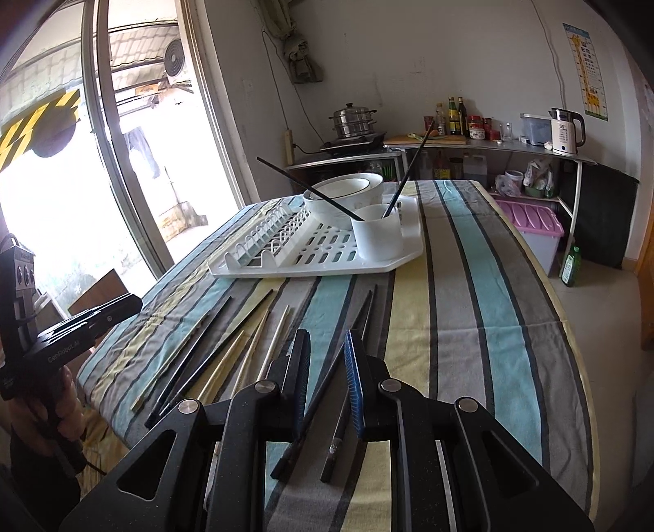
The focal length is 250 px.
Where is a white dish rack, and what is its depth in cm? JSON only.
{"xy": [289, 244], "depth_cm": 44.3}
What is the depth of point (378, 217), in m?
0.363
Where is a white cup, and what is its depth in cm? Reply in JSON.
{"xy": [378, 235], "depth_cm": 32.1}
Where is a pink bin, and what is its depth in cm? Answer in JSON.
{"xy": [536, 222], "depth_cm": 98.5}
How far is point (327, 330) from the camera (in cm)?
27.6
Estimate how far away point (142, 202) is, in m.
0.875
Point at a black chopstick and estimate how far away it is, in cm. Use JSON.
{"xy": [346, 211], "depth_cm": 33.5}
